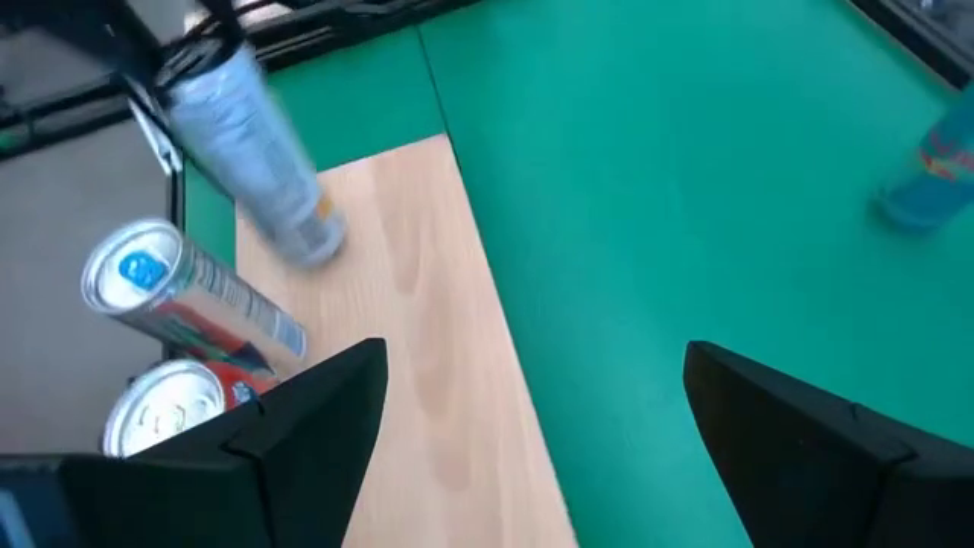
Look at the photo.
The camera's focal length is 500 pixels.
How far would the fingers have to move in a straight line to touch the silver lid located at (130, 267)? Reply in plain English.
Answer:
It measures 233 millimetres.
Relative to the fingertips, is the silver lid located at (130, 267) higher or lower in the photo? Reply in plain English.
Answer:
The silver lid located at (130, 267) is higher in the photo.
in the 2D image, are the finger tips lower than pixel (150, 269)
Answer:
Yes.
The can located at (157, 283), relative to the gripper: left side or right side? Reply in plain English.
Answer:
The can located at (157, 283)? left.
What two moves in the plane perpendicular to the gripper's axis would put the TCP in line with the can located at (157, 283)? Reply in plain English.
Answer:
Go 174 millimetres left and 32 millimetres down.
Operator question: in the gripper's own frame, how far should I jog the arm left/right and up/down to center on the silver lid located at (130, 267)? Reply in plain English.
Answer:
Move 189 millimetres left and 25 millimetres down.
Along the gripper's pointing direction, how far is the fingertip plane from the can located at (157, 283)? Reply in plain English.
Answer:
128 millimetres ahead.
